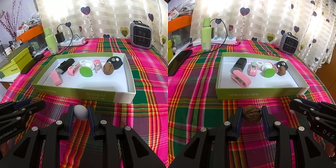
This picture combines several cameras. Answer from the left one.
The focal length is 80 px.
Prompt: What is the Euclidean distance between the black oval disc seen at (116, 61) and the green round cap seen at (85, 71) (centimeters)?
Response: 8.9

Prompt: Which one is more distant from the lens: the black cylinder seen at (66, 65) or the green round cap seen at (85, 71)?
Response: black cylinder

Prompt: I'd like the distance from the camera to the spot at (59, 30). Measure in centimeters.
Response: 51.2

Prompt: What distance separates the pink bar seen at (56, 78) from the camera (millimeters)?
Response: 197

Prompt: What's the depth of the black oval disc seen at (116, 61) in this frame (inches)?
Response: 8.0

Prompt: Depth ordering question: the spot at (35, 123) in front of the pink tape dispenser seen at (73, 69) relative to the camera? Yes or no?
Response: Yes.

